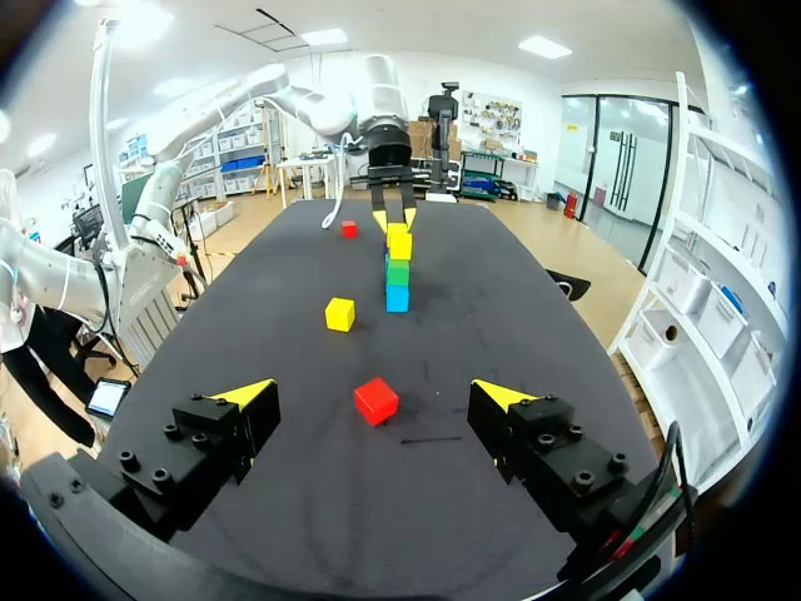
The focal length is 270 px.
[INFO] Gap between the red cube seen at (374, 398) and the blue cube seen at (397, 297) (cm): 14.4
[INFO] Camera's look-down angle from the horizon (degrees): 37
